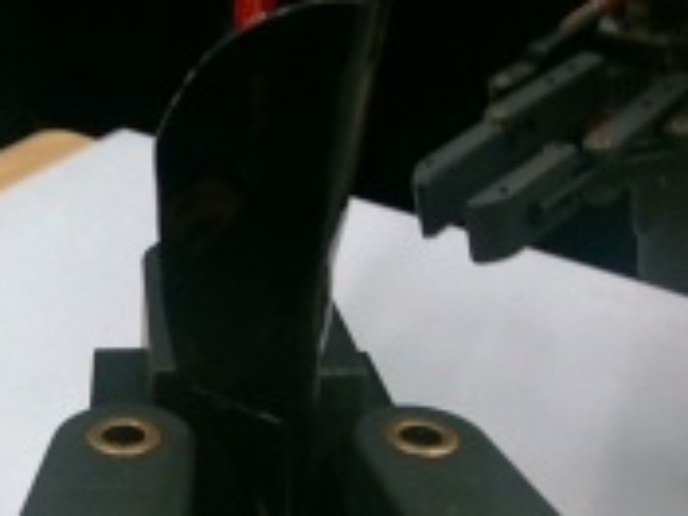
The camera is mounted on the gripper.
Seen from the camera, pixel (x=29, y=416) lies at a depth of 397 mm.
The distance between the lens and pixel (x=21, y=37) is 1484 mm.
Along the camera's viewing axis, pixel (x=310, y=240) is 79 mm out.
The distance between the lens and pixel (x=498, y=474) is 75 mm.
Relative to the camera, pixel (x=549, y=87) sits at a depth of 318 mm.
The distance from the camera to pixel (x=107, y=498) is 66 mm.
The distance from the camera to pixel (x=283, y=209) comes out to 77 mm.
